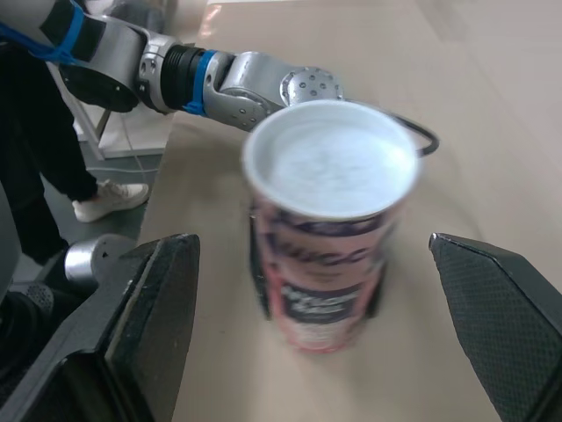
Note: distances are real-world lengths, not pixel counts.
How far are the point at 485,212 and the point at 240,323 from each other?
225mm

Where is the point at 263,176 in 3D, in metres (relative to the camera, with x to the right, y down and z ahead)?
(-0.007, -0.013, 0.127)

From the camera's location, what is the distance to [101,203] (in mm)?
1122

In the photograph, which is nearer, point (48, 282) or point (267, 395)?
point (267, 395)

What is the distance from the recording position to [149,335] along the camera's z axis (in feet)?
0.203

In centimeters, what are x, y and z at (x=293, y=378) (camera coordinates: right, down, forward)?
(0.7, 10.5, 21.5)

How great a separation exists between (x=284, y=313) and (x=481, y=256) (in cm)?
12.5

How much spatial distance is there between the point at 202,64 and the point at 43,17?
11.8 centimetres

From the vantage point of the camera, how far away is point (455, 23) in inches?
20.49

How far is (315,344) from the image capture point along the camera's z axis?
209 millimetres

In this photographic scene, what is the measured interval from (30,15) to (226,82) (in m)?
0.147

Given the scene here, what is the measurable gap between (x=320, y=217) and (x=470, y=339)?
5.5 cm

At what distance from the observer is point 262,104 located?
291 mm

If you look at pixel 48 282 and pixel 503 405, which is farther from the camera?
pixel 48 282

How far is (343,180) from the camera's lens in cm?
12.6

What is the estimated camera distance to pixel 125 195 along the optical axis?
1146 mm

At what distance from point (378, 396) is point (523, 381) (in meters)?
0.163

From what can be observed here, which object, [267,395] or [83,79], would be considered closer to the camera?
[267,395]

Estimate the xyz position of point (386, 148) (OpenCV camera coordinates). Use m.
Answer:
(0.041, -0.025, 0.134)

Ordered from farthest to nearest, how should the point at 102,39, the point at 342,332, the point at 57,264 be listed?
the point at 57,264, the point at 102,39, the point at 342,332

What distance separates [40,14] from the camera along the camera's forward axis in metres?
0.251

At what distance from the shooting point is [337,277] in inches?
5.66

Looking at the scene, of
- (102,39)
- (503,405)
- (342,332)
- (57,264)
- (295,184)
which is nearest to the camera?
(503,405)
